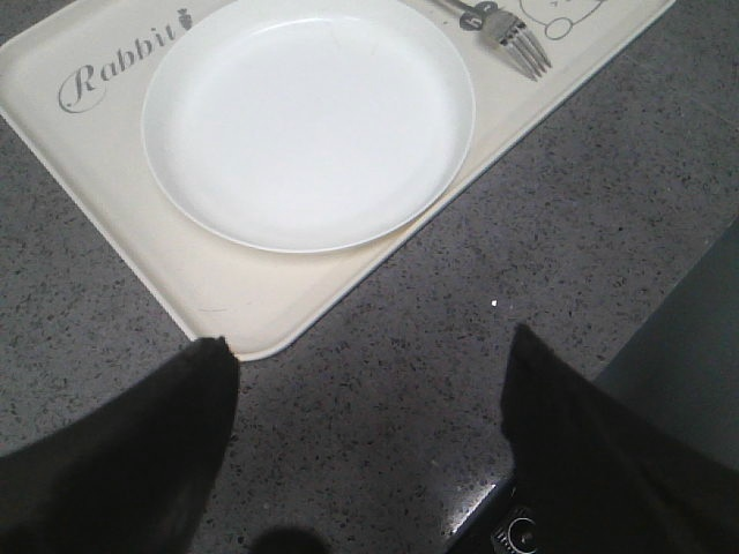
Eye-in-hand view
If I drew a straight line from the spot at (147,256) to the spot at (60,319), how long would it be in mm? About 51 mm.
If I drew a straight line from the spot at (657,102) to the spot at (109,518), how long would it be in mm? About 357 mm.
If I drew a straight line from the spot at (57,122) to the spot at (386,253), how long would it be in mm? About 215 mm.
How far does the camera sit from the spot at (386,253) in mm? 293 mm.
What's the z-distance of the spot at (40,502) from the camera in mm? The depth is 63 mm.
Depth to the spot at (57,122), please. Use mm. Around 341 mm.
